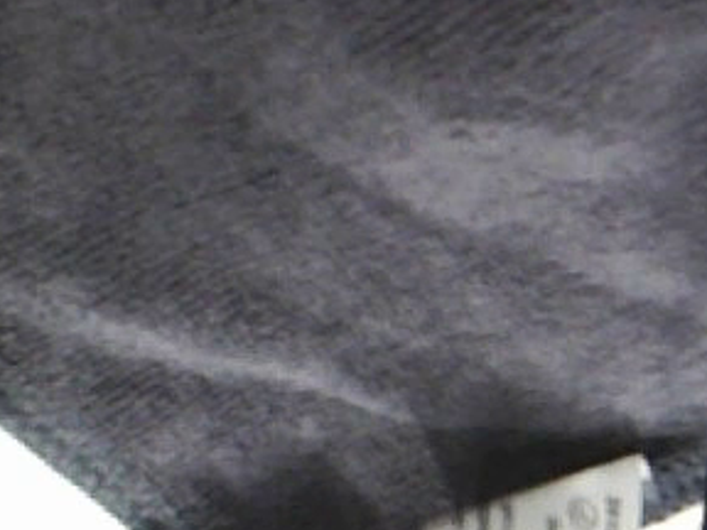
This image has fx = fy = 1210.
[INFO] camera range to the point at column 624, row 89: 11.9 cm.
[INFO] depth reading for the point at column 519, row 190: 12.7 cm.
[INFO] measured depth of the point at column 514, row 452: 15.2 cm.
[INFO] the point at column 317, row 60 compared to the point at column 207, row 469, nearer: The point at column 317, row 60.
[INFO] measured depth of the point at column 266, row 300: 13.6 cm.
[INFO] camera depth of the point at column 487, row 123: 12.1 cm.
